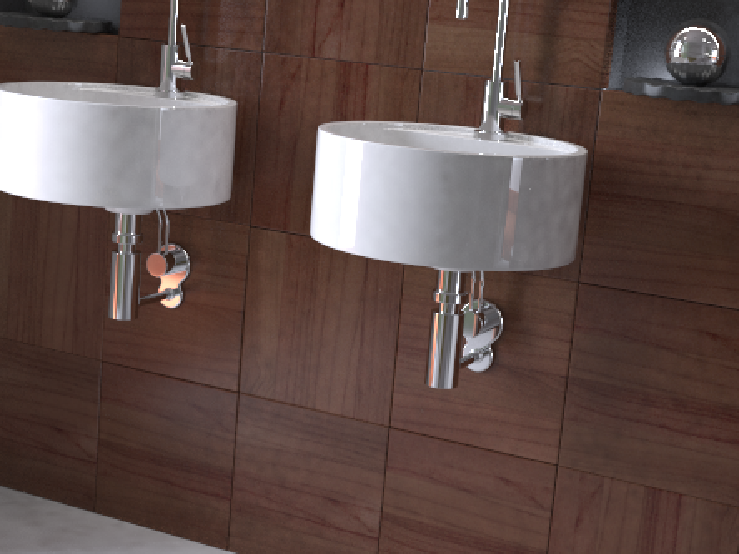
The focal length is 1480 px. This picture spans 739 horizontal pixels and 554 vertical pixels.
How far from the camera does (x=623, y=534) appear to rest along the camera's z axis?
2.46 m

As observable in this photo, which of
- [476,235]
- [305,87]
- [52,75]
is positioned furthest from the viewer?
[52,75]

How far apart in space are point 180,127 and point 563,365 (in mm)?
746

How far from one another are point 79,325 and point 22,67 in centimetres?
52

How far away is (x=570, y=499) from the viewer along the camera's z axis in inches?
98.4

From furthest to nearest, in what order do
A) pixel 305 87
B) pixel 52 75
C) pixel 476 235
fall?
pixel 52 75
pixel 305 87
pixel 476 235

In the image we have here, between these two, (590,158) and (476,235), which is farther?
(590,158)

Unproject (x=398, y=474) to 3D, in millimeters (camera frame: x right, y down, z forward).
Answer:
(52, 354, 2640)

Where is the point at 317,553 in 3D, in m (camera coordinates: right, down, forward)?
(-0.10, 0.51, 2.74)

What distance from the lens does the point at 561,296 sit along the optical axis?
2.46 m

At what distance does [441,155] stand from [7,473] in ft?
4.65

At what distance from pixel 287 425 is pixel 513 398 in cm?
46

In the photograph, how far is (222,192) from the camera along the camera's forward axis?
2.52m

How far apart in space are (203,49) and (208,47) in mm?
10

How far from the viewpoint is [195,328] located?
2790 millimetres

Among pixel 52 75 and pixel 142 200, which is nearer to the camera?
pixel 142 200

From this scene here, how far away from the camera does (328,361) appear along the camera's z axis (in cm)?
267

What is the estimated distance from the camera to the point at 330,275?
265 cm

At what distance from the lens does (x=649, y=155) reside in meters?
2.36

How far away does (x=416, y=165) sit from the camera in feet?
6.85

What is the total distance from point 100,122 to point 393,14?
1.77ft

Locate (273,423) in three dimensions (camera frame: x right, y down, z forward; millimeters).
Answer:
(-178, 272, 2743)

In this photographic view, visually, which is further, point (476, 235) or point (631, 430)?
point (631, 430)
